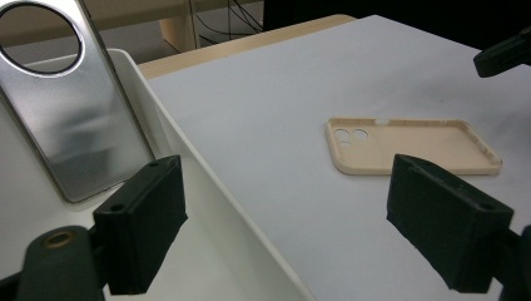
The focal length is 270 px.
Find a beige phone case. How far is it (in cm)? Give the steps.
Position in the image: (413, 146)
Endpoints: (328, 146), (487, 146)
Size in the image = 487 − 328 = 159 px
True size ≈ 17.4 cm
Depth = focal length × true size / size in the image = 270 × 17.4 / 159 = 29.5 cm
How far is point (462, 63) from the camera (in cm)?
45.1
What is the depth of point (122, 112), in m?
0.243
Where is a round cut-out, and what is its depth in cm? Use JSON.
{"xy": [40, 39], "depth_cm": 131.4}
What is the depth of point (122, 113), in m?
0.243
